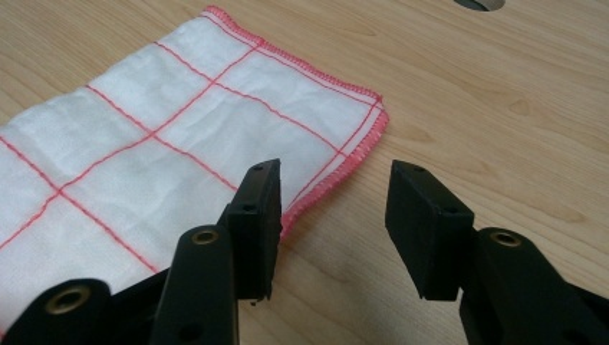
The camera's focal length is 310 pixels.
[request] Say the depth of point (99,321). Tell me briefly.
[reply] Approximately 0.051 m.
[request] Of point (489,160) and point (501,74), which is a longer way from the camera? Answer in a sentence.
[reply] My answer is point (501,74).
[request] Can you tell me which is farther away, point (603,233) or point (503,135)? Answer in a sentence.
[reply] I think point (503,135).
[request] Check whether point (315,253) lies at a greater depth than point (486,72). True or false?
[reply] false
